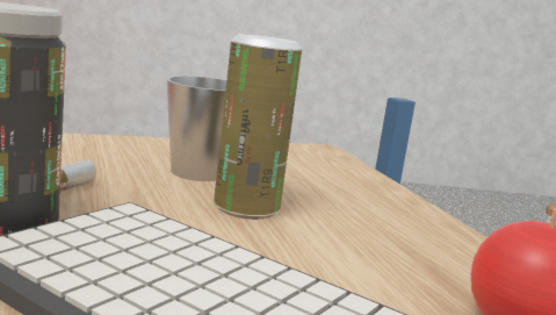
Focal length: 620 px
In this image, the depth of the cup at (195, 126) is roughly twenty-one inches.
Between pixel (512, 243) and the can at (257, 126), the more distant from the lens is the can at (257, 126).
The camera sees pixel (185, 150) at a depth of twenty-one inches.
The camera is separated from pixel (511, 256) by thirteen inches.
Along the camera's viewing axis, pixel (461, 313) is fourteen inches out.
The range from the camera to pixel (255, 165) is eighteen inches.
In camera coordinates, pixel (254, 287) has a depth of thirteen inches.
